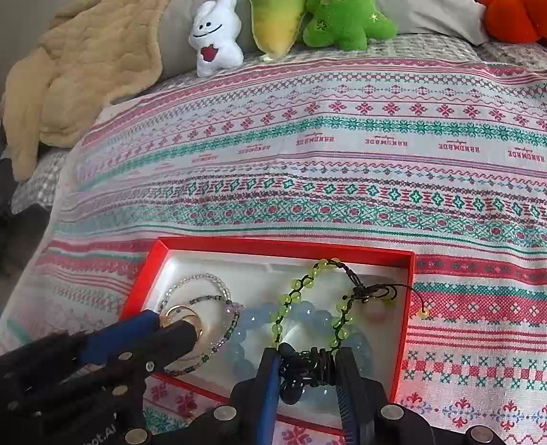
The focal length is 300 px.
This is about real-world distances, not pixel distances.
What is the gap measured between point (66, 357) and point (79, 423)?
8.5 centimetres

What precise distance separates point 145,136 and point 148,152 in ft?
0.167

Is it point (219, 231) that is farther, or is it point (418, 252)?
point (219, 231)

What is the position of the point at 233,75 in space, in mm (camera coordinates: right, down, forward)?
(-67, -234, 427)

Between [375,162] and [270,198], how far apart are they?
0.101m

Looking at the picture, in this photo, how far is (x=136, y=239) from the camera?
0.971 ft

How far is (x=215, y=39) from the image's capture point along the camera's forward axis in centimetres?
52.2

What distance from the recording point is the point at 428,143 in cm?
25.1

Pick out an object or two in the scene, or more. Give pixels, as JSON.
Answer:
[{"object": "black hair tie", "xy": [304, 368]}, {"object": "beige blanket", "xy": [86, 53]}]

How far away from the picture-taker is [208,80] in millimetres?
444

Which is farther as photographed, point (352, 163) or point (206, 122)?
point (206, 122)

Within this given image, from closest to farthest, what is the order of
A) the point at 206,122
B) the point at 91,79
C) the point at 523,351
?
the point at 523,351 < the point at 206,122 < the point at 91,79

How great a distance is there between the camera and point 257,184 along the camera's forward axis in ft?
0.879

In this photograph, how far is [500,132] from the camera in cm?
22.2

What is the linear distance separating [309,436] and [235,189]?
0.211 meters

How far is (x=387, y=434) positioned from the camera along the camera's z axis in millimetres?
58

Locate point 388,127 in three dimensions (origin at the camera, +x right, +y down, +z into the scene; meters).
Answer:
(0.112, -0.100, 0.276)

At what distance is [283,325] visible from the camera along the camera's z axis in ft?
0.493
